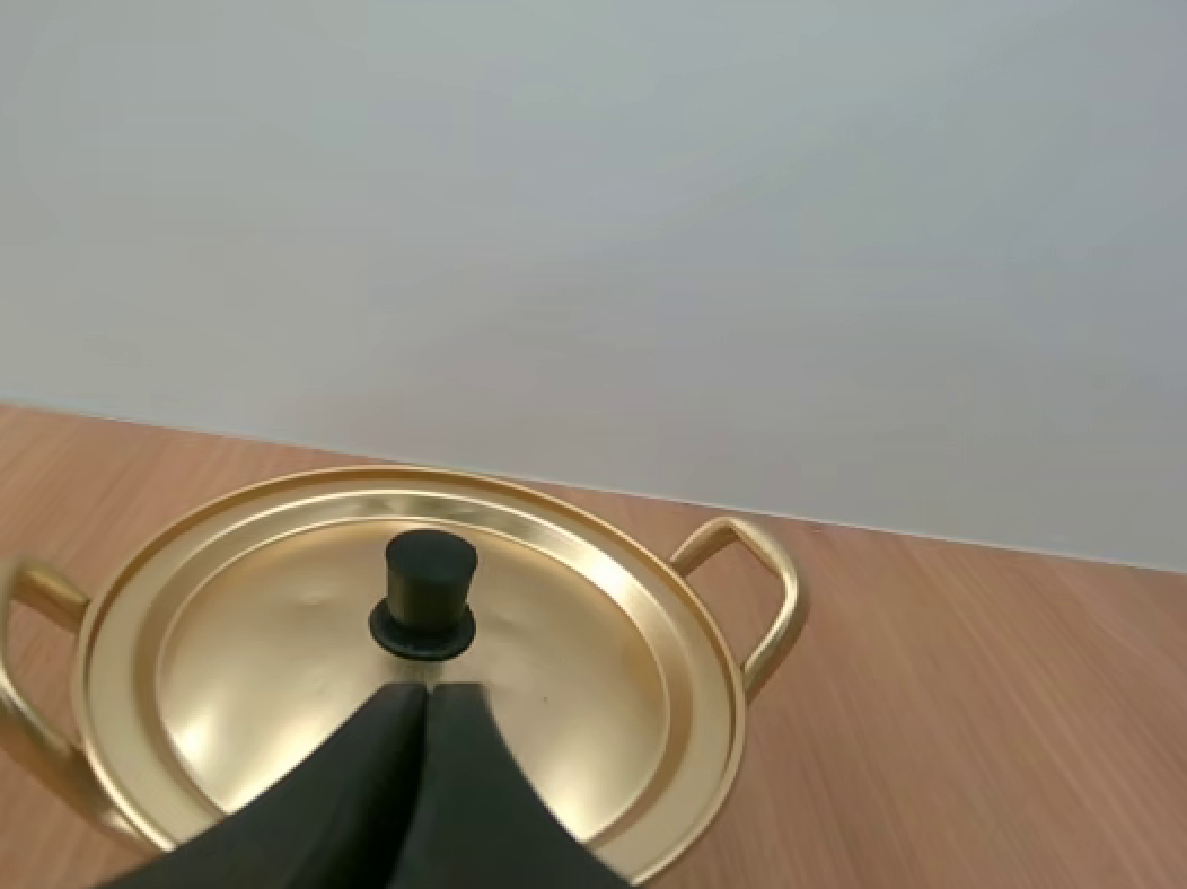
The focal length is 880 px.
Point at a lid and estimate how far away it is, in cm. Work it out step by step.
Pixel: (233, 644)
Edge pixels: (82, 644), (742, 688)
Size in the image = √((742 - 82)² + (688 - 644)²) = 661 px
Real size ≈ 16.0 cm
Distance = focal length × real size / size in the image = 880 × 16.0 / 661 = 21.3 cm
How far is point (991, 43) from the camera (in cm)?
33.7
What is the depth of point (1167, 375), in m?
0.418
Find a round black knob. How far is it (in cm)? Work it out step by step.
Pixel: (425, 617)
Edge pixels: (421, 660), (426, 531)
Size in the image = √((426 - 421)² + (660 - 531)²) = 129 px
Real size ≈ 3.3 cm
Distance = focal length × real size / size in the image = 880 × 3.3 / 129 = 22.5 cm
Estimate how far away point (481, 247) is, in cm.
37.8
